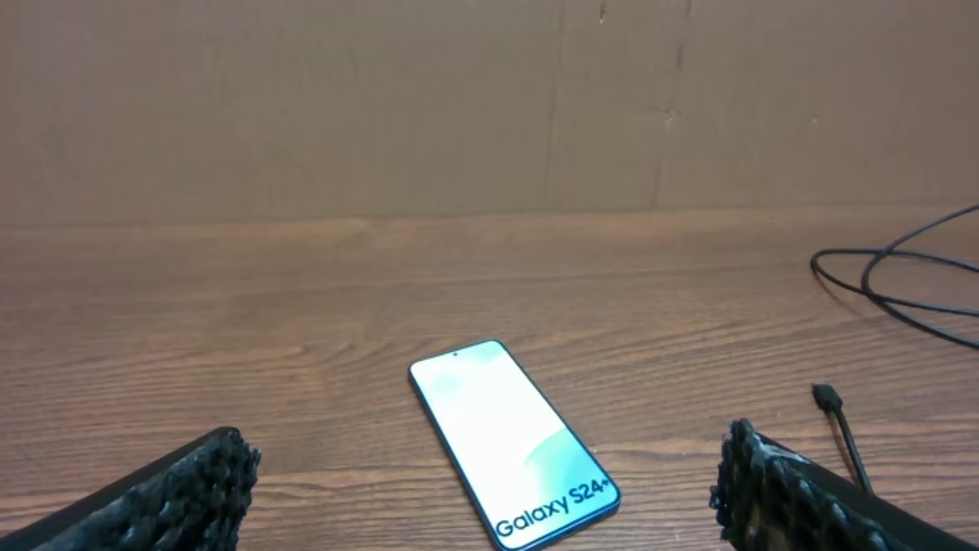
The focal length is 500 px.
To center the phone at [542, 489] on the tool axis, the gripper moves 1 inch right and 6 inches down.
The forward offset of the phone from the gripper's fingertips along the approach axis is 5 inches.
